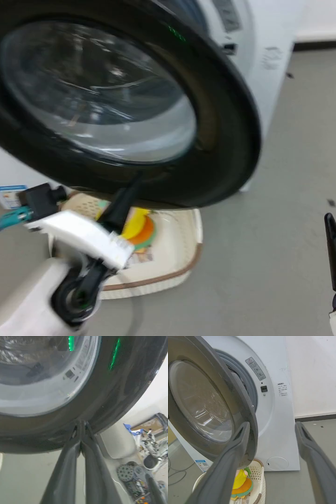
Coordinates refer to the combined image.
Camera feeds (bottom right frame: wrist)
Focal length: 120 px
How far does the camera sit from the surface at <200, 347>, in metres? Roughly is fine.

0.22 m

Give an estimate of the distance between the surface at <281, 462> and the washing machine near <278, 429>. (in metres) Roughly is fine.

0.21 m

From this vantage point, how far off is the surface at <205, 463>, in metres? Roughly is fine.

0.73 m

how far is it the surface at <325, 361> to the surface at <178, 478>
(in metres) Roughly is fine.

1.29 m

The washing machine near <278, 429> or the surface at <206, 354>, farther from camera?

The washing machine near <278, 429>

